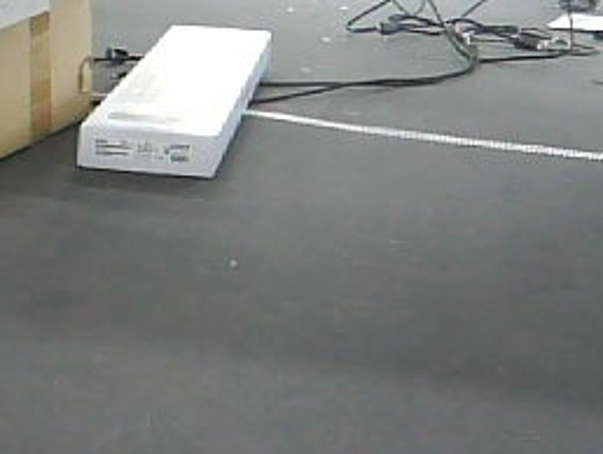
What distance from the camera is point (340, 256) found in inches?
38.52

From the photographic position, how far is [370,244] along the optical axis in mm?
1008

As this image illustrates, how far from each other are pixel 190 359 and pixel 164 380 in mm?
36

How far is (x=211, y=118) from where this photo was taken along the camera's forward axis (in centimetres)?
119.0

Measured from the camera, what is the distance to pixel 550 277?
3.180 ft

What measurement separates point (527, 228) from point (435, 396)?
0.37 m

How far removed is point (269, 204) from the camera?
1.10 meters

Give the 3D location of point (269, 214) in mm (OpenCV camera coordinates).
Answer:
(-30, -12, 1068)

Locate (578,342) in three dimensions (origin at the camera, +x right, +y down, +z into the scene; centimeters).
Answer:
(19.8, 8.4, 84.8)

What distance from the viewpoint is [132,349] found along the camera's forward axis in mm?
775

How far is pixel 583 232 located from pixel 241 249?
0.32m

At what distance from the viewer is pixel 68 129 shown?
50.60 inches

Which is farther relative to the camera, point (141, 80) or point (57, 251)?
point (141, 80)

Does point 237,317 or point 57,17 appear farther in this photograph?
point 57,17

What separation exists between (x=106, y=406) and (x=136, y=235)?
0.31 m

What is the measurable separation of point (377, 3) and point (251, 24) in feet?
1.27

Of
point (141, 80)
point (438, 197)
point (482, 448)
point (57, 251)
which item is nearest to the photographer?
point (482, 448)

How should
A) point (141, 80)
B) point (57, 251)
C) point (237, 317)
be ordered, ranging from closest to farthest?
point (237, 317)
point (57, 251)
point (141, 80)

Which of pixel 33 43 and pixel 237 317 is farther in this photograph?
pixel 33 43

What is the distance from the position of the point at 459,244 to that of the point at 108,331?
0.36 metres

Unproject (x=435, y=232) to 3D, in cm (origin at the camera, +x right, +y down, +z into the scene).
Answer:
(12.0, 0.6, 105.4)

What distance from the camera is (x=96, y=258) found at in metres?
0.93

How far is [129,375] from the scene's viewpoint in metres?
0.74
